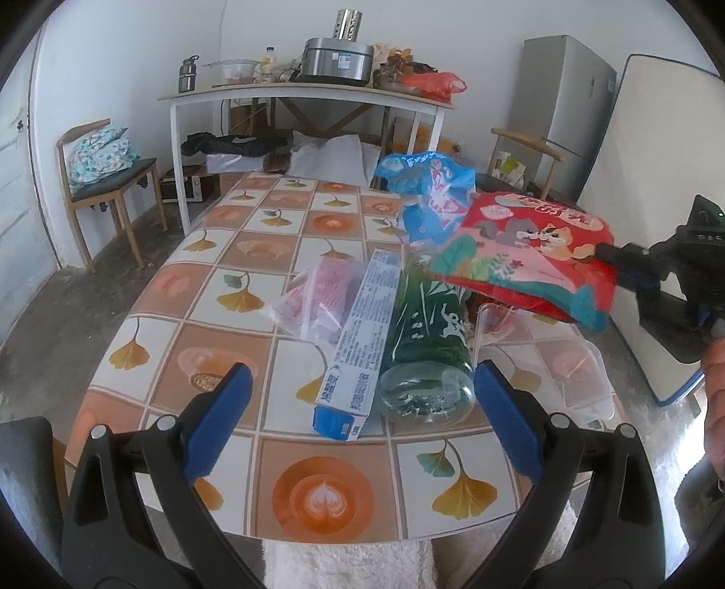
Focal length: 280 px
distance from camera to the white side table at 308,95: 815 mm
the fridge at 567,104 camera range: 1208 mm
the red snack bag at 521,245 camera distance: 179 mm
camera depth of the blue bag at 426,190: 230 mm
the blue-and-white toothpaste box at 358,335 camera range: 207 mm
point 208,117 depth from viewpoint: 1568 mm
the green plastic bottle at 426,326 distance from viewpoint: 196 mm
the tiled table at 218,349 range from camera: 225 mm
